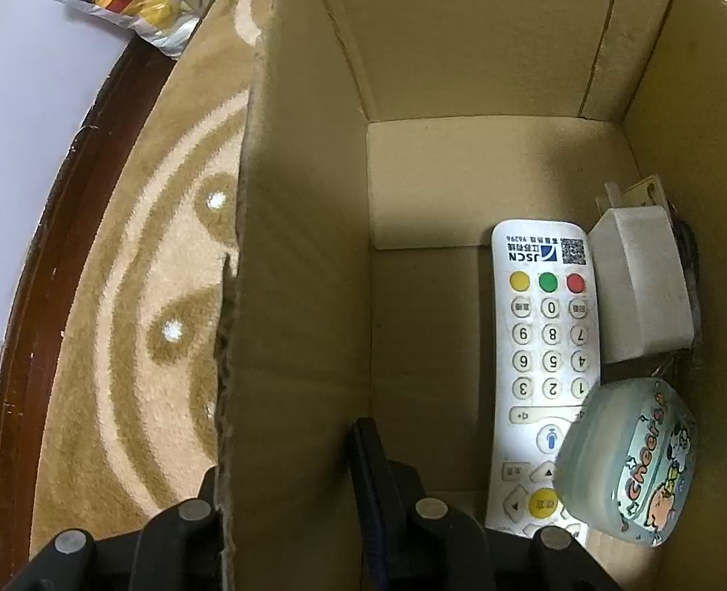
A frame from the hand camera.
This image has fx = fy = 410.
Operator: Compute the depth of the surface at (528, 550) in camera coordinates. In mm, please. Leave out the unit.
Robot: 68
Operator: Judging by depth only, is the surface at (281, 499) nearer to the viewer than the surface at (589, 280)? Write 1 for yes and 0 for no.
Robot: 1
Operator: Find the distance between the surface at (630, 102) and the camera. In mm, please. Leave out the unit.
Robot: 155
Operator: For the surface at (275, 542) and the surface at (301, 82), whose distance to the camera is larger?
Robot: surface at (301, 82)
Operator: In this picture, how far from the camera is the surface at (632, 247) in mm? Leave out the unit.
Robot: 114
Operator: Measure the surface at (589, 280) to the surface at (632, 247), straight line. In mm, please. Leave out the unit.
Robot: 25
